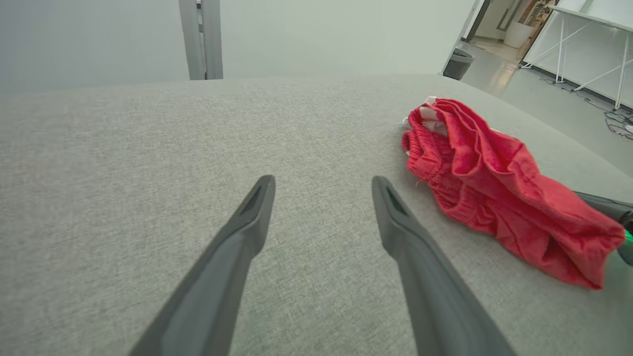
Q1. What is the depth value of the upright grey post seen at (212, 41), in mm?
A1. 535 mm

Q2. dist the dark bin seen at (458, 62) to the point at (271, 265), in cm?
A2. 130.6 cm

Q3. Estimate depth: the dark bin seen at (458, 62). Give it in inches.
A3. 43.4 in

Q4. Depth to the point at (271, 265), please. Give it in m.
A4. 0.134 m

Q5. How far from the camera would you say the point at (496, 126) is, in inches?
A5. 13.7 in

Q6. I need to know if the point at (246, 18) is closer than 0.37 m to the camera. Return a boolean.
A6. false

